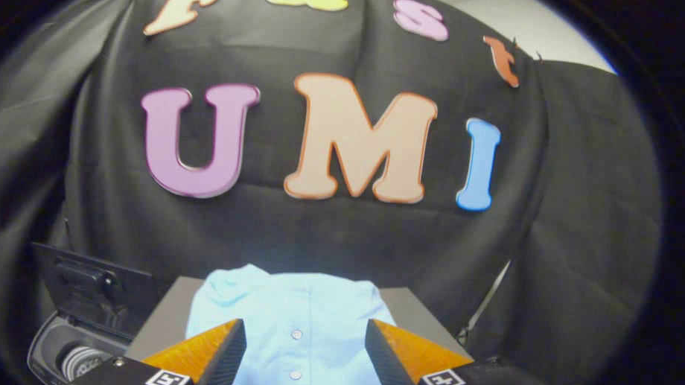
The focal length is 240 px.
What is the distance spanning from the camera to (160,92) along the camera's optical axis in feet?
1.376

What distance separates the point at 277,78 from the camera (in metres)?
0.457

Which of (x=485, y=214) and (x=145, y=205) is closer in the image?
(x=145, y=205)

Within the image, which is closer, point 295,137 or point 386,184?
point 295,137

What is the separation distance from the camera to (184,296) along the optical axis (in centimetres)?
24.7

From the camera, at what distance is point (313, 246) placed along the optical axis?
568mm

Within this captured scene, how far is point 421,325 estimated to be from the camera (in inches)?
10.67

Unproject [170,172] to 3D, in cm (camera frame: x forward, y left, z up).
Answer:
(48.0, 40.5, 7.0)

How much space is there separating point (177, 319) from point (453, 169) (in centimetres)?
67.6

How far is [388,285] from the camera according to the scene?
2.096 feet

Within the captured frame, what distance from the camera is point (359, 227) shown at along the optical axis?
575 mm

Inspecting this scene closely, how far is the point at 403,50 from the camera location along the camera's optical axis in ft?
1.678

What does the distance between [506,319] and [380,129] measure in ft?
3.353

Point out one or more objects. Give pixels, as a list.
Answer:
- light-blue polo shirt [295, 310]
- washing machine [72, 351]

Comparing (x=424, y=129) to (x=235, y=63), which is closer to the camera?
(x=235, y=63)

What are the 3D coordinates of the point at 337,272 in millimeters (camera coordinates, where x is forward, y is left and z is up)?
(598, 9, -237)

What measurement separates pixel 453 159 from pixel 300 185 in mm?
399

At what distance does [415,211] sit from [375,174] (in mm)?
156
